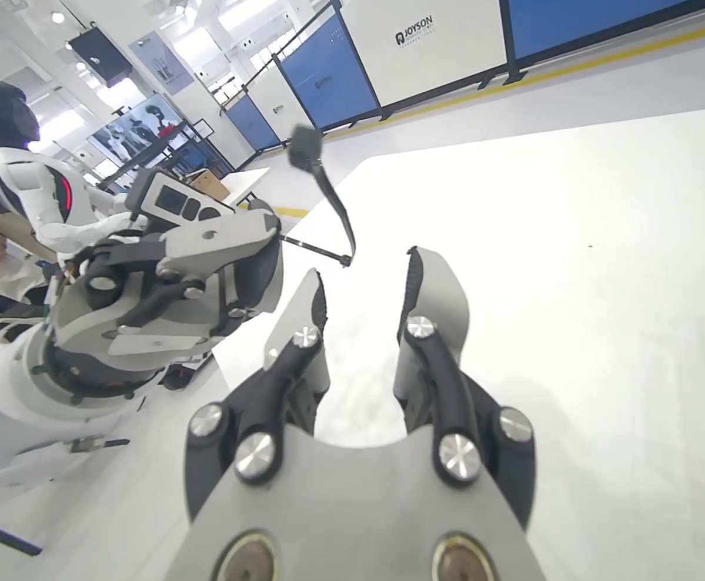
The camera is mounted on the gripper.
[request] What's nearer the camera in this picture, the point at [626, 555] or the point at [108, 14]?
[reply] point at [626, 555]
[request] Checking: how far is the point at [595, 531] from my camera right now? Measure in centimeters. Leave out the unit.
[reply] 14.4
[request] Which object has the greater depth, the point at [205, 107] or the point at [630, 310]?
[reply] point at [205, 107]
